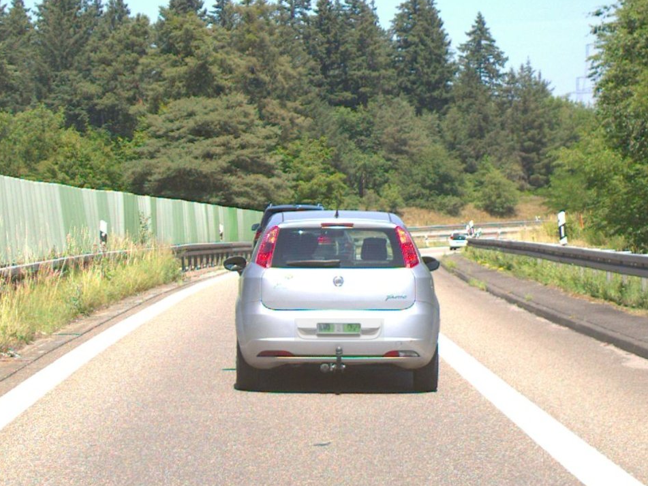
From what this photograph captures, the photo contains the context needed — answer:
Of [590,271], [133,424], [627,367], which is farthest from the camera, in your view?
[590,271]

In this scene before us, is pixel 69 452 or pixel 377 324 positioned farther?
pixel 377 324

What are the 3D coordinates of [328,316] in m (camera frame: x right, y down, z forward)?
(0.03, 0.56, 17.73)

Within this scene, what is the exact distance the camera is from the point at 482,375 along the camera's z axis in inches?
848

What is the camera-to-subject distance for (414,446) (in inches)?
590

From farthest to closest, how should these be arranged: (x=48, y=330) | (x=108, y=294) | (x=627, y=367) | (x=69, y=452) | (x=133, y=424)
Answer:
1. (x=108, y=294)
2. (x=48, y=330)
3. (x=627, y=367)
4. (x=133, y=424)
5. (x=69, y=452)

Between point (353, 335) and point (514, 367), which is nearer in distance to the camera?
point (353, 335)

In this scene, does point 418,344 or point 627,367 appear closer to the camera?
point 418,344

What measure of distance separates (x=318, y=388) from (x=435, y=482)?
22.2 ft

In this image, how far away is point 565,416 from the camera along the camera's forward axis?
56.3 feet

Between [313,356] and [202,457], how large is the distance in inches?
142

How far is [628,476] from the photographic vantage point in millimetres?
13453

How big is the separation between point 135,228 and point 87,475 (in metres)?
34.4

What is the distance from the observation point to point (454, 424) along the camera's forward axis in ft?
54.3

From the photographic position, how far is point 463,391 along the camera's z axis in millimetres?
18843

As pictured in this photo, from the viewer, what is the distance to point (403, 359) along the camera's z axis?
17.7 m

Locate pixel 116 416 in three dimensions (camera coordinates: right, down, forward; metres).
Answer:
(-1.50, 1.24, 16.83)

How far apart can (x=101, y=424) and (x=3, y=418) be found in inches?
33.7

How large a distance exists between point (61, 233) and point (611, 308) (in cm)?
866

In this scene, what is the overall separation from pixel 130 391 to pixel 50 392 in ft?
2.25

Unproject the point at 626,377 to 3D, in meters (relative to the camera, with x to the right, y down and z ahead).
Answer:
(2.77, 1.22, 21.50)

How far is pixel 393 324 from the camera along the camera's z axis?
58.1 feet

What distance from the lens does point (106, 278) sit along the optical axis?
1401 inches
